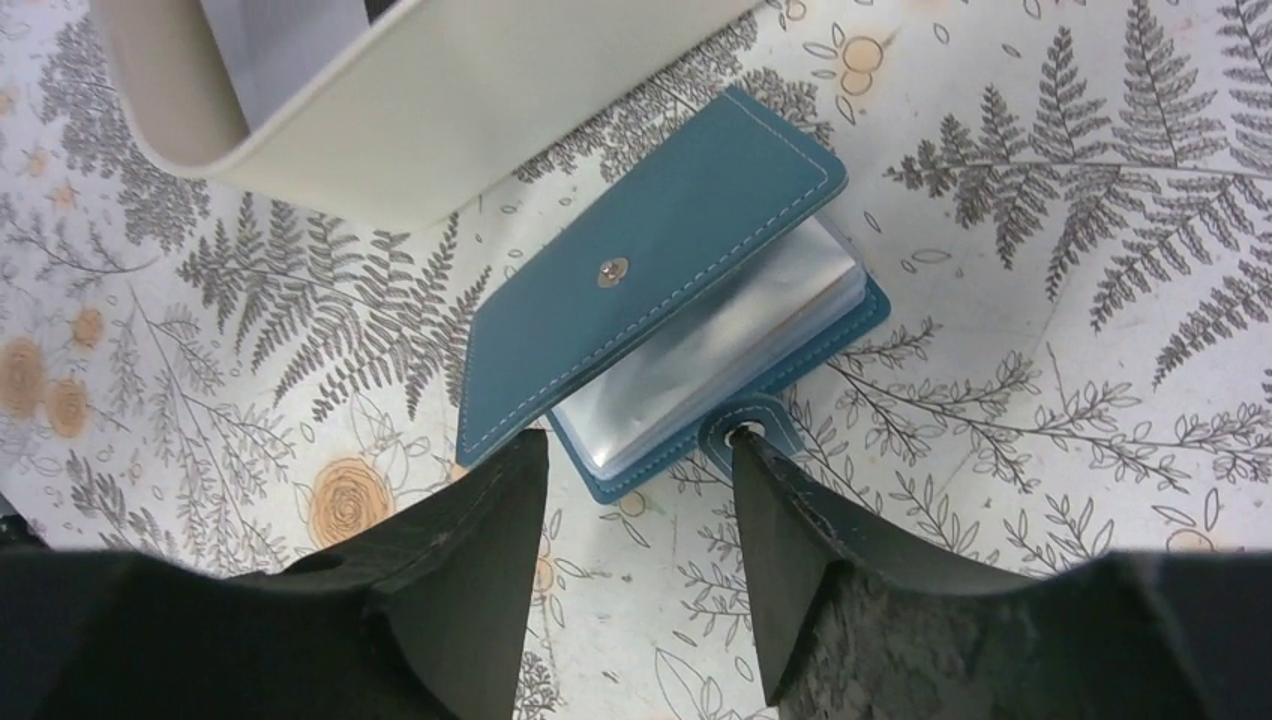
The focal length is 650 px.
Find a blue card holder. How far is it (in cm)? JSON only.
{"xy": [674, 246], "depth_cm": 14.5}
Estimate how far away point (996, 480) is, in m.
0.17
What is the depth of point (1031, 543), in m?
0.16
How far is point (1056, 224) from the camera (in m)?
0.16
